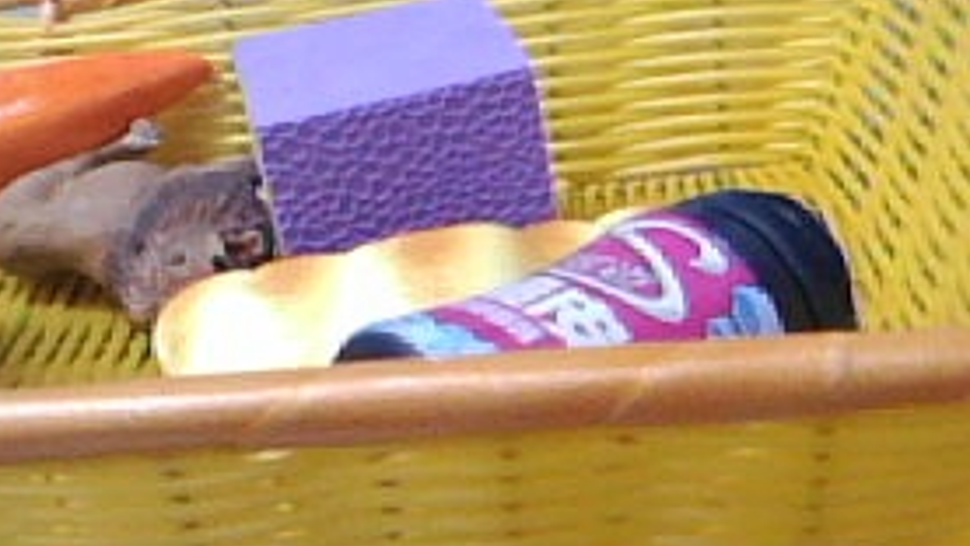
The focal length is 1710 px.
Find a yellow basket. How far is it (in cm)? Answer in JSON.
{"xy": [61, 533], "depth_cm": 22.0}
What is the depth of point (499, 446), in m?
0.21
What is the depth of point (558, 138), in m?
0.45
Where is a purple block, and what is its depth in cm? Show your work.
Position in the image: (393, 113)
Endpoints: (260, 154), (538, 99)
Apparent size = √((538 - 260)² + (154 - 99)²) = 283 px
Physical size ≈ 5.8 cm
Depth = focal length × physical size / apparent size = 1710 × 5.8 / 283 = 35.0 cm
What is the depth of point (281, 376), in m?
0.20
